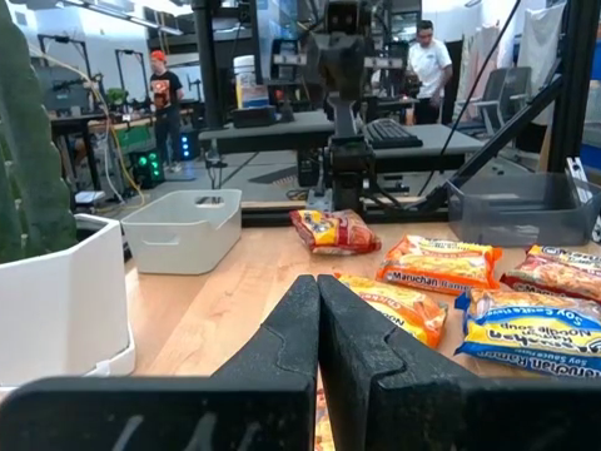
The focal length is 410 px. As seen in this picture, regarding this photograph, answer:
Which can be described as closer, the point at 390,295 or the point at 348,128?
the point at 390,295

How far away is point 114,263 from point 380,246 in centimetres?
39.3

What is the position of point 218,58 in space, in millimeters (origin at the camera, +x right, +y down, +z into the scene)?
(-249, -505, 1217)

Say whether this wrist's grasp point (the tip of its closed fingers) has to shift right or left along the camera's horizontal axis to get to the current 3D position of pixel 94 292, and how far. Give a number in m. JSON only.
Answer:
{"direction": "left", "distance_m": 0.178}

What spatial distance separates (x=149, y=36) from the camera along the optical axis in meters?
5.21

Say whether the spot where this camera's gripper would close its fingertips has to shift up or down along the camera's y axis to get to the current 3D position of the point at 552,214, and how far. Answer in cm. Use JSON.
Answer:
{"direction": "up", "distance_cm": 3.5}

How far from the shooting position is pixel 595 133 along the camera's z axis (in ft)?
8.42

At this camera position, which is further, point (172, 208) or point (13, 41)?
point (172, 208)

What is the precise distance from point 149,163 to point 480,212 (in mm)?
4485

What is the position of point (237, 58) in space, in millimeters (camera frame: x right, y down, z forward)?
(-198, -520, 1256)

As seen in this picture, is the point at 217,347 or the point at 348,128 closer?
the point at 217,347

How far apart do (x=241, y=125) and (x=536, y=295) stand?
0.92m

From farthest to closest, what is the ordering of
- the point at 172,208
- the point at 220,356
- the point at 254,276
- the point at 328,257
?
the point at 172,208, the point at 328,257, the point at 254,276, the point at 220,356

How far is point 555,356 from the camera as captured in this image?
1.076 ft

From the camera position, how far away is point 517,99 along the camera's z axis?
15.654ft

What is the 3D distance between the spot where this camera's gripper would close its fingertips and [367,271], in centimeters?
45.8

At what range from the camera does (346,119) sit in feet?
2.35

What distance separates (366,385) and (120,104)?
200.51 inches

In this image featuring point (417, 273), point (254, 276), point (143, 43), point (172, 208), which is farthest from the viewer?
point (143, 43)

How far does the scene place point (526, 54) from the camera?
4776mm

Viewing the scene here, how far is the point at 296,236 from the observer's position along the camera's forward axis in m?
0.70

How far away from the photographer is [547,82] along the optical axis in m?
0.66

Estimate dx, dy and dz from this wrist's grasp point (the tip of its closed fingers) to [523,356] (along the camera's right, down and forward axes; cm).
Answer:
(17.7, 8.7, 22.5)

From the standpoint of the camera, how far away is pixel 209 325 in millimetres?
447

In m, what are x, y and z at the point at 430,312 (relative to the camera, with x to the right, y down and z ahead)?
(0.127, 0.085, 0.402)

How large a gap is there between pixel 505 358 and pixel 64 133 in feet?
14.26

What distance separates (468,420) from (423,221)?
0.73m
